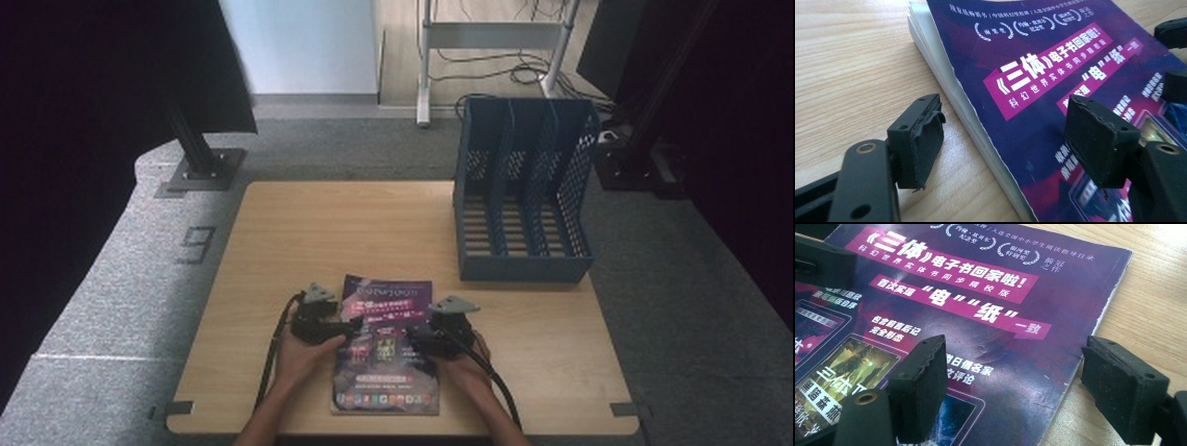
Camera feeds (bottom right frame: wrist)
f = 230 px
The depth of the magazine at column 984, row 292 is 13 centimeters.
In this image, the depth of the spot at column 1163, row 324 is roughly 11 centimeters.
The distance between the lens and the spot at column 872, row 267 is 15 centimeters.
Between the magazine at column 984, row 292 and the spot at column 1056, row 308, the distance is 4 centimeters.
